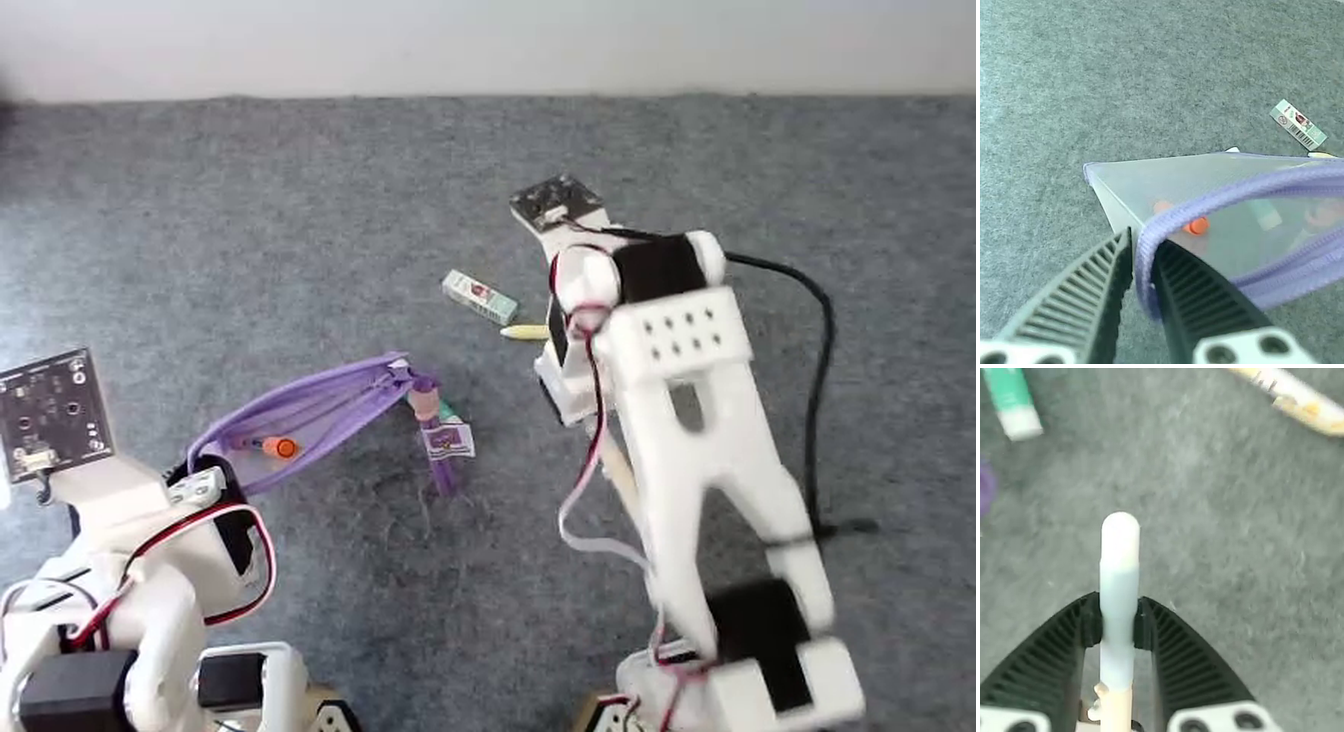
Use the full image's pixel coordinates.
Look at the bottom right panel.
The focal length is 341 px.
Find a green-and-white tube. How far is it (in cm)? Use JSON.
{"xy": [1010, 398], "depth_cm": 18.2}
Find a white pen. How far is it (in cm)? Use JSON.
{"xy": [1120, 564], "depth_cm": 11.5}
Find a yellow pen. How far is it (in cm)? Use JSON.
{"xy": [1297, 400], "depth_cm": 19.3}
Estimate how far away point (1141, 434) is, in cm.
20.4
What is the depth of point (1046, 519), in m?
0.223
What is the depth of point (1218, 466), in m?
0.210
